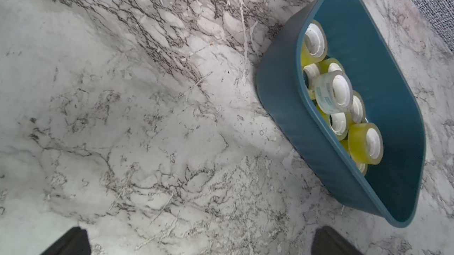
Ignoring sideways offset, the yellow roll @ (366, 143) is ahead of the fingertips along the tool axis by 6.6 inches.
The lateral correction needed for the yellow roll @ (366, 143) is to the right.
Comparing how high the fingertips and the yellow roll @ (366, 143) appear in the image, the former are lower.
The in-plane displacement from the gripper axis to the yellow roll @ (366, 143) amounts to 7.9 inches right and 3.0 inches down.
